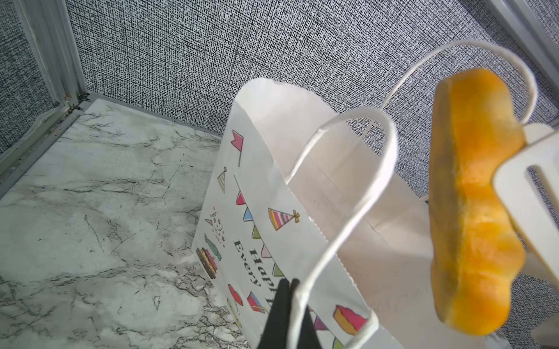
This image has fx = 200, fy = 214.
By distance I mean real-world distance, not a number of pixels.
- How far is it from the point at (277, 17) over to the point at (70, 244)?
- About 44.5 centimetres apart.
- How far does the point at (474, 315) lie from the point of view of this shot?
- Depth: 8.8 centimetres.
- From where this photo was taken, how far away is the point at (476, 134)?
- About 9.3 centimetres.
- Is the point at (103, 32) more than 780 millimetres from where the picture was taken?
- Nope
